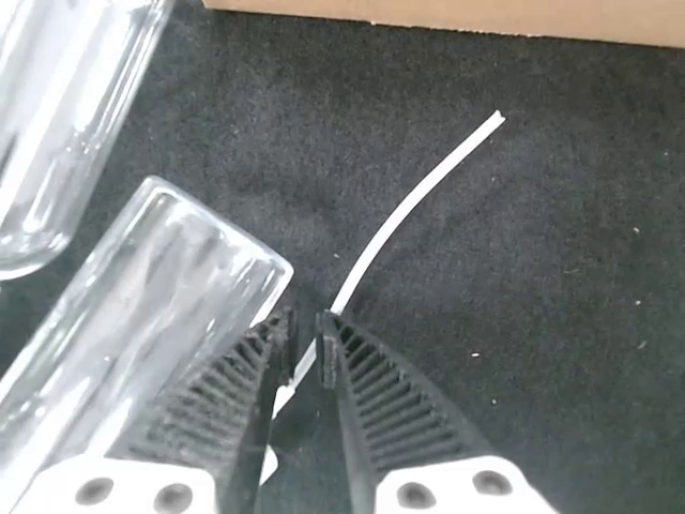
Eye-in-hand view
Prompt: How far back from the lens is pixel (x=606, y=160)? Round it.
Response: That's 16 centimetres.

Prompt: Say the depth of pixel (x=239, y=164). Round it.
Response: That's 16 centimetres.

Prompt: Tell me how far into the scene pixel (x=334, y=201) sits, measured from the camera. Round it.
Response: Approximately 16 centimetres.

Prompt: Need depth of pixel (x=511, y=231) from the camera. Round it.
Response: That's 16 centimetres.

